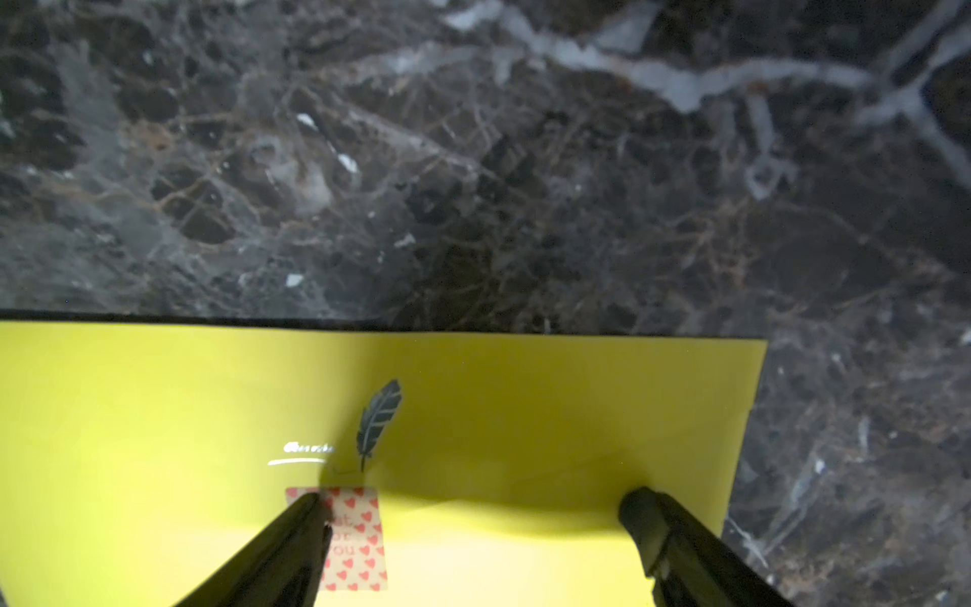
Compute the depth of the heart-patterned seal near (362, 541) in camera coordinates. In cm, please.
9.9 cm.
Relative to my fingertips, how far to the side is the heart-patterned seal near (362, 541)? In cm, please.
Left: 3.5 cm.
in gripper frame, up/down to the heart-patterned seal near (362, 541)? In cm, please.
Down: 1.2 cm.
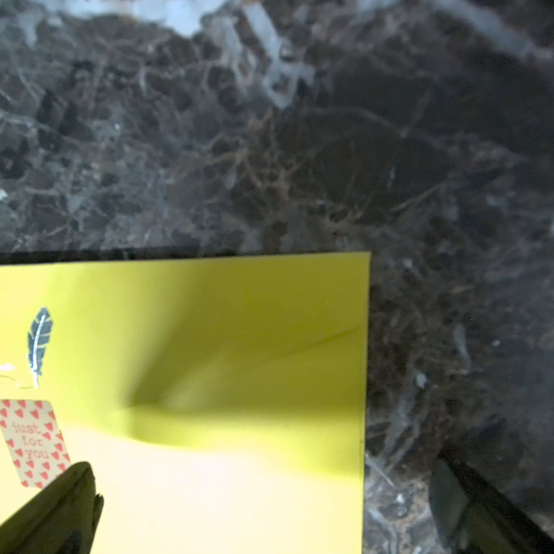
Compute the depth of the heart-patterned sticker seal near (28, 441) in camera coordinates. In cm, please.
12.0 cm.
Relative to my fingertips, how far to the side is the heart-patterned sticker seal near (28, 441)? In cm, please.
Left: 8.3 cm.
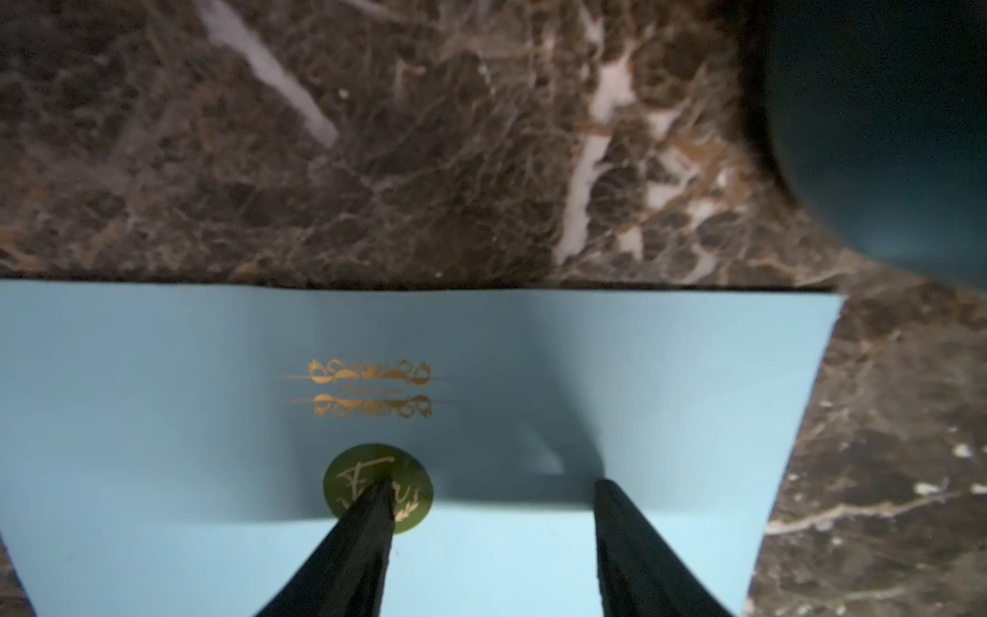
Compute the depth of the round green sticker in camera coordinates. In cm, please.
9.2 cm.
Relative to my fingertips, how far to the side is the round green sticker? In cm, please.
Left: 3.5 cm.
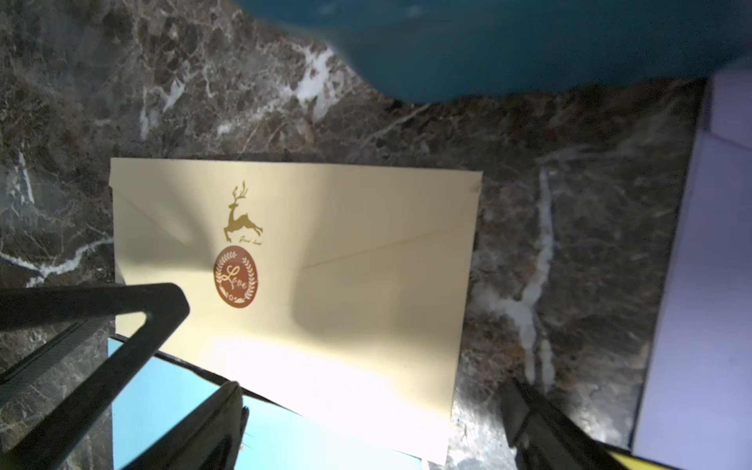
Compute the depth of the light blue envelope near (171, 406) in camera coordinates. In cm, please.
16.8 cm.
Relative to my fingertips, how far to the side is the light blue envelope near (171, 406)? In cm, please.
Left: 12.9 cm.
